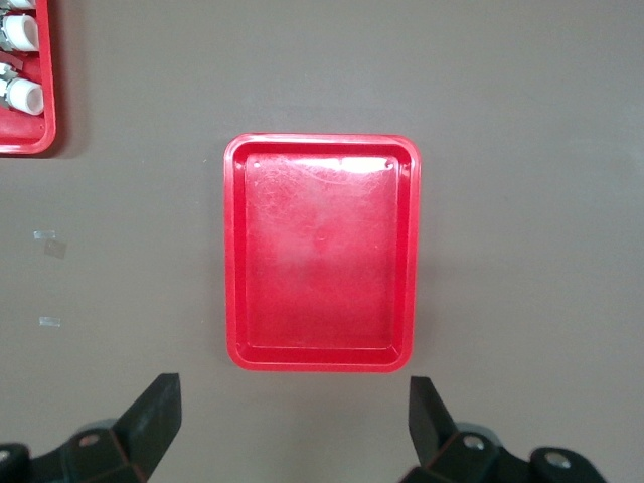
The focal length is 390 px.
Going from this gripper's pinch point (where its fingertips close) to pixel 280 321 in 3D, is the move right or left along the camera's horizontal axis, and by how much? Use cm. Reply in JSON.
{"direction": "left", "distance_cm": 5.5}

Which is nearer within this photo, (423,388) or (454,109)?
(423,388)

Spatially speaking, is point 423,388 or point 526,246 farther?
point 526,246

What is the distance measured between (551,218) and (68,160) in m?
0.70

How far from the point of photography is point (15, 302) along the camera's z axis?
1.896 feet

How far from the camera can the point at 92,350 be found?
23.11 inches

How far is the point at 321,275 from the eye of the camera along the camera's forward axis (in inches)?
22.44

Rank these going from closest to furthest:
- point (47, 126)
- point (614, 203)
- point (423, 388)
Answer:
point (423, 388), point (47, 126), point (614, 203)

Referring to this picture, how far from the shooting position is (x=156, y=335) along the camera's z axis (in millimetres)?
584

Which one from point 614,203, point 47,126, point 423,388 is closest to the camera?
point 423,388

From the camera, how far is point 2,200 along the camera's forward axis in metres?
0.56

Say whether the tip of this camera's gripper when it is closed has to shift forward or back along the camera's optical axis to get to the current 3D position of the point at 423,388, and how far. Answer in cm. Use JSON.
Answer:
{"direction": "back", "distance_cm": 2.9}

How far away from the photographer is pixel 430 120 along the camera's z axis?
54.3 cm

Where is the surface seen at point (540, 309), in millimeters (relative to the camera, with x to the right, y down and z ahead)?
(322, 99, 576)

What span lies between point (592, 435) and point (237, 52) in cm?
77.9

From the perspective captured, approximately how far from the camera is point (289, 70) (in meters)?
0.54

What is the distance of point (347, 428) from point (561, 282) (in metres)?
0.39

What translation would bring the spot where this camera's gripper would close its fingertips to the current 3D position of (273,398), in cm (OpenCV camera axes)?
(-6.8, 17.9, 43.2)

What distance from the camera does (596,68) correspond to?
0.53m

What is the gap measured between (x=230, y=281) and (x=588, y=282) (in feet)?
1.71

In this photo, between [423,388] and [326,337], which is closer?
[423,388]

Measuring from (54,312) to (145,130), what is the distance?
0.31 meters

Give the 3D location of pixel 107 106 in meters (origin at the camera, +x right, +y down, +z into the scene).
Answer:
(-0.306, -0.193, 0.542)

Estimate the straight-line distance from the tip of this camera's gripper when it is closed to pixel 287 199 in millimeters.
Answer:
413

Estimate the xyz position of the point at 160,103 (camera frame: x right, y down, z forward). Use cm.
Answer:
(-23.0, -19.6, 54.2)

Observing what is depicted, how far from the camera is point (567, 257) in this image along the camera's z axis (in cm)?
56.7

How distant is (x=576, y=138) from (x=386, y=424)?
50.4cm
